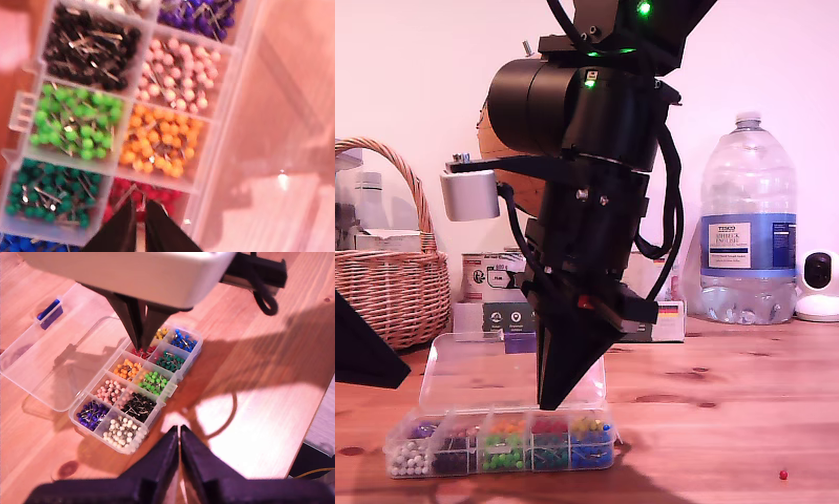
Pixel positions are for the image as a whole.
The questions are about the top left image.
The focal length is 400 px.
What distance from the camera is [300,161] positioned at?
0.549 feet

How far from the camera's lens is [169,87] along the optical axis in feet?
0.475

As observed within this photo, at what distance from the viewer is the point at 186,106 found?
5.82 inches

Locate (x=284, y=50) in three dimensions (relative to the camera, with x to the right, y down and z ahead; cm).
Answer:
(4.4, -2.9, 15.9)

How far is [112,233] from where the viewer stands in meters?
0.104

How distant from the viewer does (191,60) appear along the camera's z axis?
0.468 feet

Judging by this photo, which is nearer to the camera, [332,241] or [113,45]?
[113,45]

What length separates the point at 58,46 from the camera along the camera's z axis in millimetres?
129

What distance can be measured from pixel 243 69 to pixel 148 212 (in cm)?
5.9

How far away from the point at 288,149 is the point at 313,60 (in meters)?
0.036

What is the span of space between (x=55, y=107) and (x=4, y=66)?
2.3cm

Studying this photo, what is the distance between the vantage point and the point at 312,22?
160 millimetres

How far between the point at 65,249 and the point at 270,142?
88 mm

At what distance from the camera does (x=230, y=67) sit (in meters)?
0.140

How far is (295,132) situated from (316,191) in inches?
1.06

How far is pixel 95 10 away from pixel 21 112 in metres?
0.041

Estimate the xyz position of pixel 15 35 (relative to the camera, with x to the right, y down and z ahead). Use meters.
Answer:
(-0.051, -0.030, 0.133)

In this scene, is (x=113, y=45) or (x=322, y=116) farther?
(x=322, y=116)

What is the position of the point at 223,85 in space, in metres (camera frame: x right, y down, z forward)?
(0.019, -0.014, 0.143)

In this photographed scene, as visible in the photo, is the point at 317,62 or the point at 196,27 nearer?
the point at 196,27

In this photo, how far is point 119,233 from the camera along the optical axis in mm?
105
